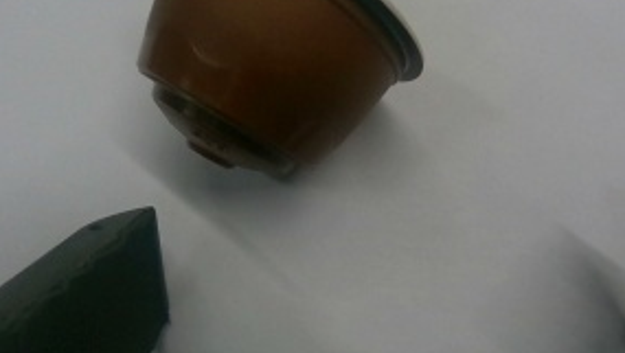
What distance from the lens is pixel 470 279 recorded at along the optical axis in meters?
0.10

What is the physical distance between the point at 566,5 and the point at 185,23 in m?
0.10

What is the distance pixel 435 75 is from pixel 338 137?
0.04m

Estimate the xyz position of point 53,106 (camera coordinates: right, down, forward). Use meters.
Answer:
(-0.061, -0.016, 0.118)

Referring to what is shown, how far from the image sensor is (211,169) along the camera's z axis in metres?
0.11

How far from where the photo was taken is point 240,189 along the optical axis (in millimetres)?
109

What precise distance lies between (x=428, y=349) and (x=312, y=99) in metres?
0.06

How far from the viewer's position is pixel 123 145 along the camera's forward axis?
0.11 metres

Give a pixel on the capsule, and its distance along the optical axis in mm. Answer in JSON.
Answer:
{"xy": [268, 64], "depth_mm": 75}

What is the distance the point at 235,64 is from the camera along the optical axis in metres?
0.07

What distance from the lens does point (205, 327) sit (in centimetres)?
9.8

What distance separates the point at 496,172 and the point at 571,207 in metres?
0.02

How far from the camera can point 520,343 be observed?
94 millimetres

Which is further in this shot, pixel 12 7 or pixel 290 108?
pixel 12 7

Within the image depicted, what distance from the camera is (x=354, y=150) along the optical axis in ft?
0.37

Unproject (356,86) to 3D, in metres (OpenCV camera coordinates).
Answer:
(0.008, -0.015, 0.081)

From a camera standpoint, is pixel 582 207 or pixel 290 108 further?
pixel 582 207

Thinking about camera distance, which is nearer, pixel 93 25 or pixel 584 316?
pixel 584 316
